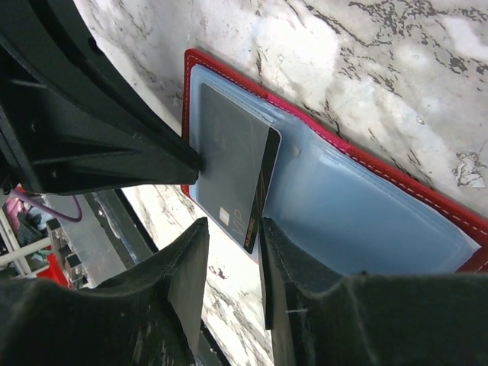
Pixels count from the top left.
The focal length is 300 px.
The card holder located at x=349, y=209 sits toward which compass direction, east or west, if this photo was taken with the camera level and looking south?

west

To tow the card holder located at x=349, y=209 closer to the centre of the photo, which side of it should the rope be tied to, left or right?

left

